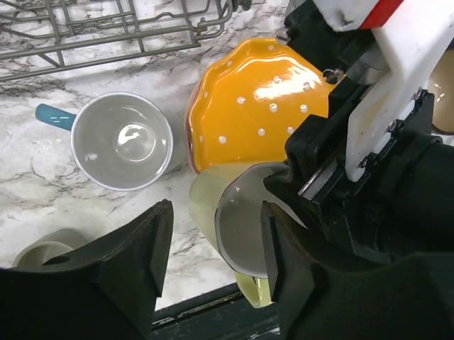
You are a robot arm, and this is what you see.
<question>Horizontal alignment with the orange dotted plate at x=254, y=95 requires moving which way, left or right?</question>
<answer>Right</answer>
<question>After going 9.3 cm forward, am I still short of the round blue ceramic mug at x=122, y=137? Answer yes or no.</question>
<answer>Yes</answer>
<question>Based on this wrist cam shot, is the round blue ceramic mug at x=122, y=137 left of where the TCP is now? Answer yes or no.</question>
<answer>Yes</answer>
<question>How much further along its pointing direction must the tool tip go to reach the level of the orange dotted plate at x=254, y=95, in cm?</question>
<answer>18.1 cm</answer>
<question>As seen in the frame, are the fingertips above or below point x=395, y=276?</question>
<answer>Above</answer>
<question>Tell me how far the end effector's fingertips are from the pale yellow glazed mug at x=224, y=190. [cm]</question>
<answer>3.0 cm</answer>
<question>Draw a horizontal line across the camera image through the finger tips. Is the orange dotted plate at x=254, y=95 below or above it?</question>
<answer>Above</answer>
